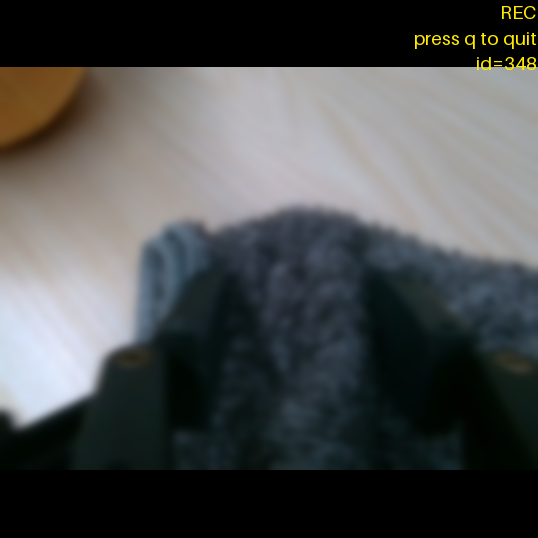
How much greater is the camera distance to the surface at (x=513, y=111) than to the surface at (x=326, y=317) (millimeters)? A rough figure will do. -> Approx. 73 millimetres
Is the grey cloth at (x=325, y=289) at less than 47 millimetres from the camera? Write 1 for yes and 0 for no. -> 0
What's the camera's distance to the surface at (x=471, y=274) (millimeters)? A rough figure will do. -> Approx. 91 millimetres
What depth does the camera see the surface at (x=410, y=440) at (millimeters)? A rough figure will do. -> Approx. 75 millimetres
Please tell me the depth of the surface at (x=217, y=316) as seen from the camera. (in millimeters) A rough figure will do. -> Approx. 79 millimetres
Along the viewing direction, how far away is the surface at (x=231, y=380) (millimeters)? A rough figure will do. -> Approx. 85 millimetres
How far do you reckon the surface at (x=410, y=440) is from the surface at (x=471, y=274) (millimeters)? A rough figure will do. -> Approx. 43 millimetres
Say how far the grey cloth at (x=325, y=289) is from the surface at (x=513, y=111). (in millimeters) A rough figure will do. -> Approx. 134 millimetres
